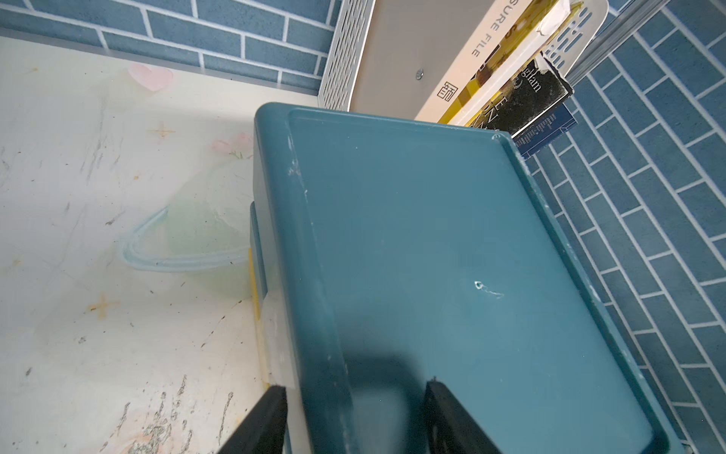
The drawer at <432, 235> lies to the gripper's right.
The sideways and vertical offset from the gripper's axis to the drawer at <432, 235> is 0.039 m to the right and 0.033 m up.
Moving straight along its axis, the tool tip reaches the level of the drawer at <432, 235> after 0.053 m.
